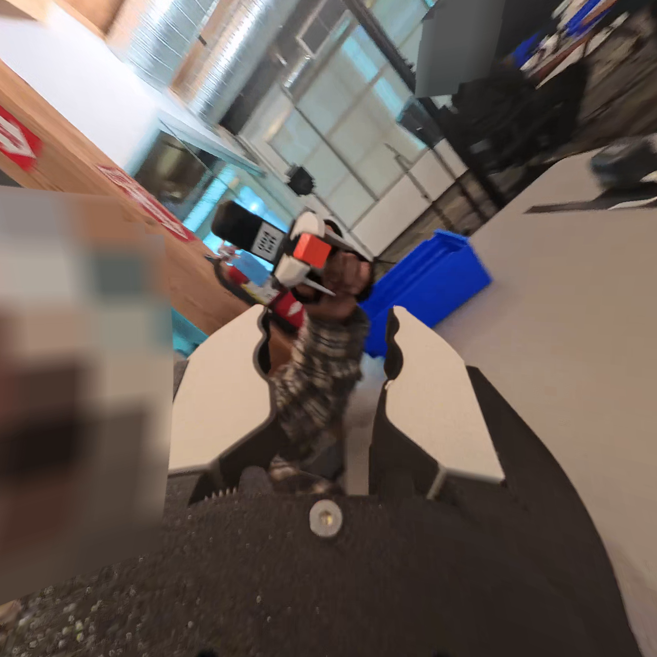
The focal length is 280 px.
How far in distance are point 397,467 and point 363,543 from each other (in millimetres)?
27

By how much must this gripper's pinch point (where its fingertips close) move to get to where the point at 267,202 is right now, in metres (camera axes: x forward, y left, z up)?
(4.594, 1.056, 2.152)

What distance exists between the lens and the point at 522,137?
197.4 centimetres

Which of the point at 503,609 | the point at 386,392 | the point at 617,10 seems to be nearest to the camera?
the point at 503,609

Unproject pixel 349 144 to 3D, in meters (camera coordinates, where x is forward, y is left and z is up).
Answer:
(4.692, -0.358, 3.136)

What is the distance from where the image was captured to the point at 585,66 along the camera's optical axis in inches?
71.45

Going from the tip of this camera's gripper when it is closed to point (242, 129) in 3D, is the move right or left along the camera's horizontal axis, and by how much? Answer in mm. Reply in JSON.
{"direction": "left", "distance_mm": 1367}

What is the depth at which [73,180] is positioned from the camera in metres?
0.75

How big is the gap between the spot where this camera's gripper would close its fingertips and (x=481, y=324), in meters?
0.41

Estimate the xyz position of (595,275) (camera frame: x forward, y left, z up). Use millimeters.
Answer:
(364, -353, 70)

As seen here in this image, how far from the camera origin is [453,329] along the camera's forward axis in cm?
51.7

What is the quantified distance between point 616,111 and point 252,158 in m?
4.05

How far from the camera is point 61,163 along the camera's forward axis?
739mm

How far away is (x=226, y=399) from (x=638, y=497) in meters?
0.30

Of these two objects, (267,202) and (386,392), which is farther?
(267,202)

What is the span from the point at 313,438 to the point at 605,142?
312.8cm

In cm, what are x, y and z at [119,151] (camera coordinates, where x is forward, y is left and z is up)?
(186.3, 141.4, 119.4)

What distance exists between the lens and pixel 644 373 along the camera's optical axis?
24.9cm

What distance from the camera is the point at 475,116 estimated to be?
6.661 feet

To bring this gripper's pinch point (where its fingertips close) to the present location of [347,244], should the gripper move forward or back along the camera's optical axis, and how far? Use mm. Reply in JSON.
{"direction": "forward", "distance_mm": 125}

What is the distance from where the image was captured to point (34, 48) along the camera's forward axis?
1.66 meters

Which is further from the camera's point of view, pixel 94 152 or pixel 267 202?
pixel 267 202

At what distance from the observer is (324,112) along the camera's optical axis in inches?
177.63

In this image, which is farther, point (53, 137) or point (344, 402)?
point (53, 137)

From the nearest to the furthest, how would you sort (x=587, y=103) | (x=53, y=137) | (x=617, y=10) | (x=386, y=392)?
(x=386, y=392), (x=53, y=137), (x=617, y=10), (x=587, y=103)

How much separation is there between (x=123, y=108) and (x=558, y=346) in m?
2.69

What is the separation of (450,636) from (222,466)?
4.9 centimetres
